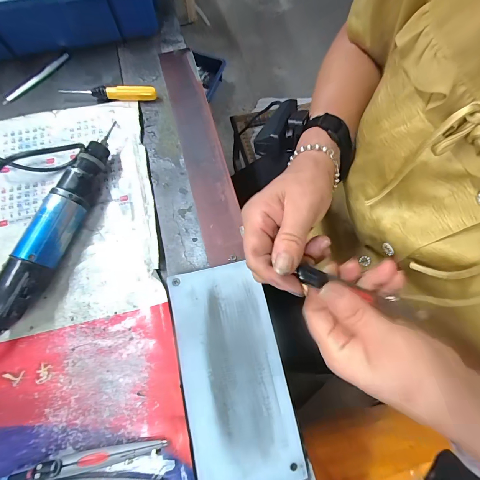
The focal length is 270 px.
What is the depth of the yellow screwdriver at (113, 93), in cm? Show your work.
Opposite edges: (60, 93), (156, 91)
True span across the line of sight ≈ 12.7 cm
Span in pixels = √((156 - 60)² + (93 - 91)²) = 96 px
Depth = focal length · true span / span in pixels = 270 · 12.7 / 96 = 35.7 cm
